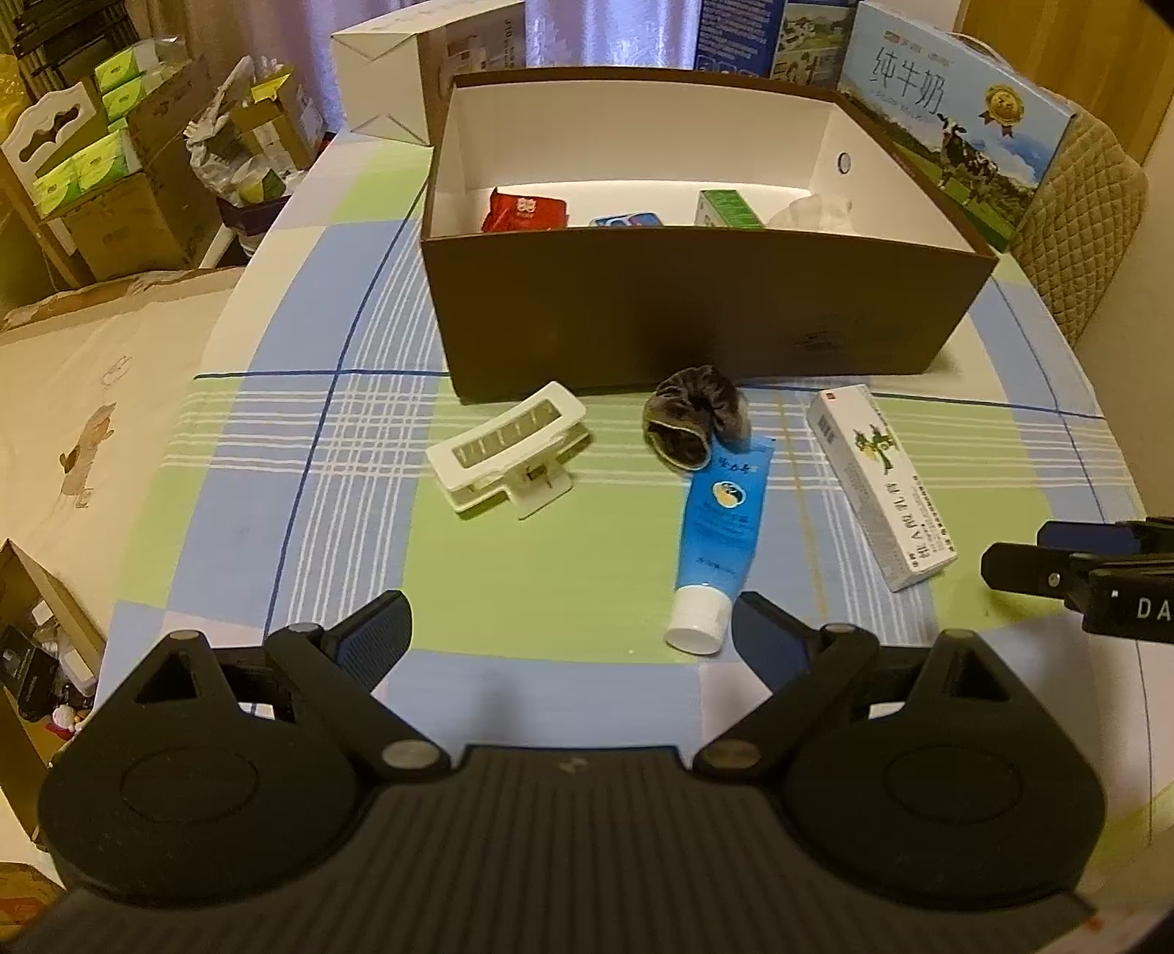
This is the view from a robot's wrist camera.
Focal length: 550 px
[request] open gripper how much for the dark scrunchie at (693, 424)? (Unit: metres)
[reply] Just about 0.060 metres.
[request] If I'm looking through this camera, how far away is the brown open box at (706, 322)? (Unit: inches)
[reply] 11.4 inches or so.
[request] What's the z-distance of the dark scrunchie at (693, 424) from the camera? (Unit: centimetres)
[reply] It's roughly 27.8 centimetres from the lens.
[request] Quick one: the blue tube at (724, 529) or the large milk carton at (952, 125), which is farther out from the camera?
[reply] The farther one is the large milk carton.
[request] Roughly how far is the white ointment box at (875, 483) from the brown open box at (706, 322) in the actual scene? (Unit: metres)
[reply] 0.132 metres
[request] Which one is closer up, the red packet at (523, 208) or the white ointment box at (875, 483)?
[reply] Going with the white ointment box.
